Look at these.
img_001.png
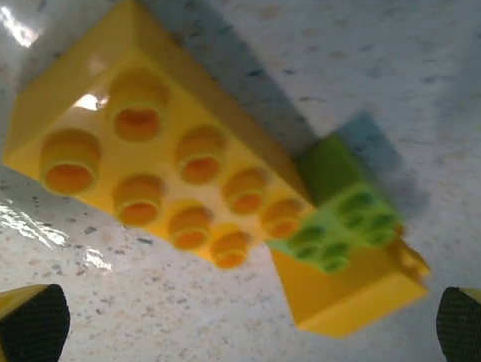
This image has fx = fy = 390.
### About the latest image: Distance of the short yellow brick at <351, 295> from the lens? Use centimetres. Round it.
The distance between the camera and the short yellow brick at <351, 295> comes out to 12 cm.

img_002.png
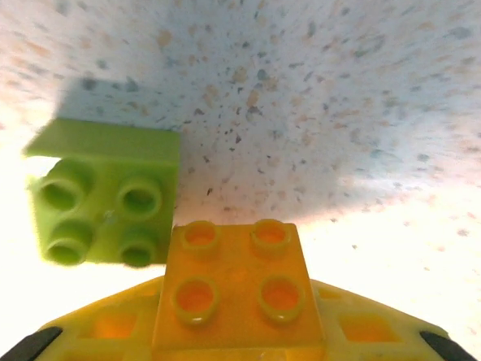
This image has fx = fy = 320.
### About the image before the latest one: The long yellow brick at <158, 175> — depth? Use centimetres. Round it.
Looking through the camera, the long yellow brick at <158, 175> is about 8 cm away.

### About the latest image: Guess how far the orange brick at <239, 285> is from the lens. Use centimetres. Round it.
Relative to the camera, the orange brick at <239, 285> sits at a depth of 6 cm.

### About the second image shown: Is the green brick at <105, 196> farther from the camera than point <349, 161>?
nope

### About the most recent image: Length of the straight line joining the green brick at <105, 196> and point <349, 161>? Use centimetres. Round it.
Measured point to point, the green brick at <105, 196> and point <349, 161> are 7 cm apart.

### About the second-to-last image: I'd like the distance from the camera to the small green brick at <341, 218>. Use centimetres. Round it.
The small green brick at <341, 218> is at a depth of 10 cm.

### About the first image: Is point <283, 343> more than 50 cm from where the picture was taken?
nope

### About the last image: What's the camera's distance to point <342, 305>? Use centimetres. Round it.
The distance between the lens and point <342, 305> is 7 cm.

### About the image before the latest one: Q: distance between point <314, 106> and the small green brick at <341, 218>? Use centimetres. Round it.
A string stretched from point <314, 106> to the small green brick at <341, 218> would measure 3 cm.

